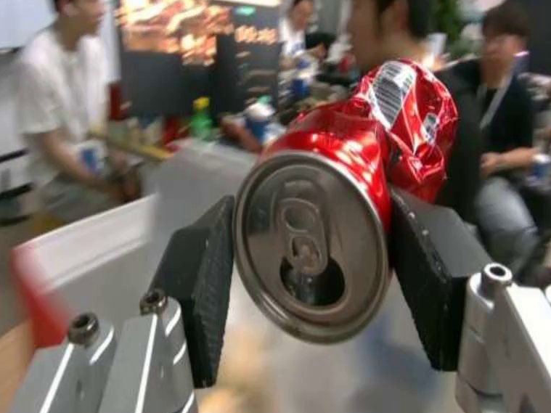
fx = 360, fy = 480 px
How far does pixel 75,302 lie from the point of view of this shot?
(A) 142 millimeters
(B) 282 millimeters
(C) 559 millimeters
(B) 282 millimeters

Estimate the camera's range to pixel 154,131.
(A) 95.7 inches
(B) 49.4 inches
(B) 49.4 inches

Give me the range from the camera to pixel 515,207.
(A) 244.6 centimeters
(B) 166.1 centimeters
(B) 166.1 centimeters

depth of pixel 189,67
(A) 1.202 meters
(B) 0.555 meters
(A) 1.202 meters

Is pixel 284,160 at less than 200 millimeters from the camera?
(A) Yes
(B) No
(A) Yes

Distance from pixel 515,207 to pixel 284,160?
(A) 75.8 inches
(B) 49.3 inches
(A) 75.8 inches

